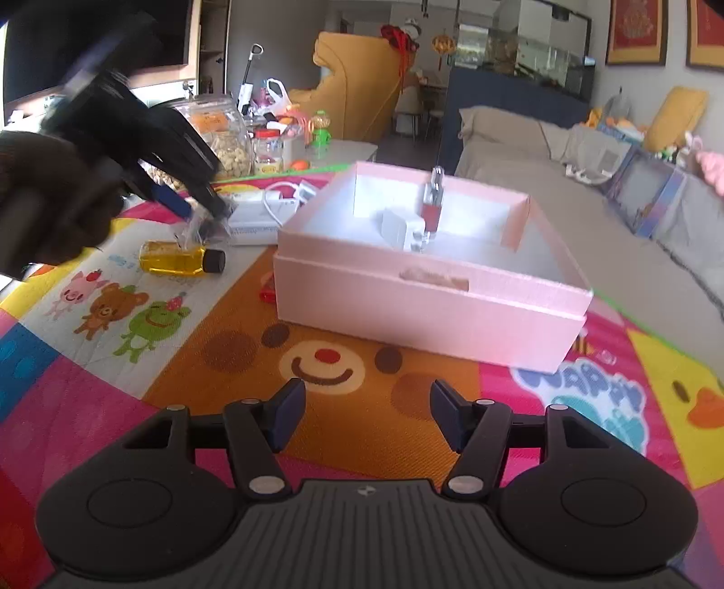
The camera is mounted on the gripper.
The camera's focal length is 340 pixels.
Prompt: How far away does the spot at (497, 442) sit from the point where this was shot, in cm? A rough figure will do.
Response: 7

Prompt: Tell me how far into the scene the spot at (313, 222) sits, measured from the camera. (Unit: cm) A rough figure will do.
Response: 25

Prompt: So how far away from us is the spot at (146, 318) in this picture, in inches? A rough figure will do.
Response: 9

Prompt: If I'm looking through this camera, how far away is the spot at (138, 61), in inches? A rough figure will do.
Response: 57

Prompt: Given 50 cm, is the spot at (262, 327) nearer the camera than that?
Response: Yes.

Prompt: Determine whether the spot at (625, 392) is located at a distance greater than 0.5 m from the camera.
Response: No.

